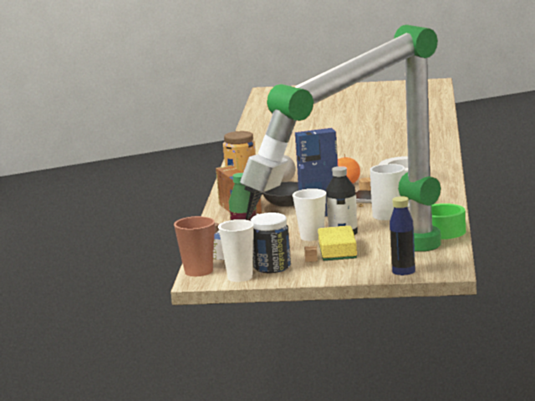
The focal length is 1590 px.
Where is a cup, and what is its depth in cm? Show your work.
Location: (196, 244)
Edge pixels: (194, 216), (194, 276)
Size in the image = 276 − 216 = 60 px
Physical size ≈ 12.3 cm
Depth = focal length × physical size ÷ size in the image = 1590 × 12.3 ÷ 60 = 325.9 cm
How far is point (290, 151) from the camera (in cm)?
399.3
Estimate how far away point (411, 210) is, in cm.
319.6
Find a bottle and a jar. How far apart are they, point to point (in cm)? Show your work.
Bottle: at (341, 200), depth ≈ 329.4 cm
Jar: at (271, 243), depth ≈ 311.3 cm
Gap across the image ≈ 16.8 cm
Depth gap = 329.4 − 311.3 = 18.1 cm
Distance = √(gap across the image² + depth gap²) = √(16.8² + 18.1²) = 24.7 cm
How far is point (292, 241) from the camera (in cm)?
331.5
